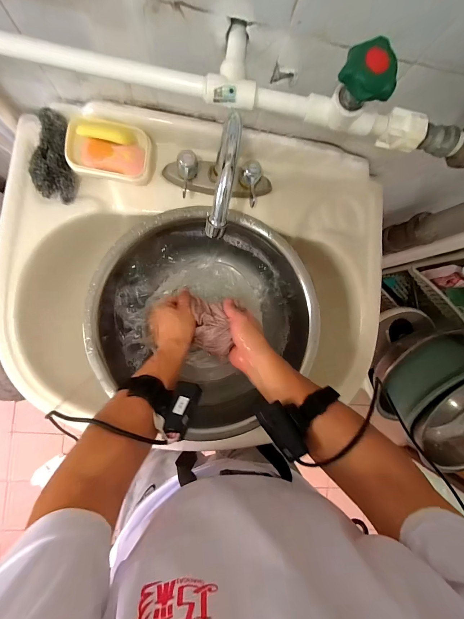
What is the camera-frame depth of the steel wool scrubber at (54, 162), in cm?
42.8
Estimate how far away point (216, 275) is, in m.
0.462
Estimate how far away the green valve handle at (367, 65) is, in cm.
25.7
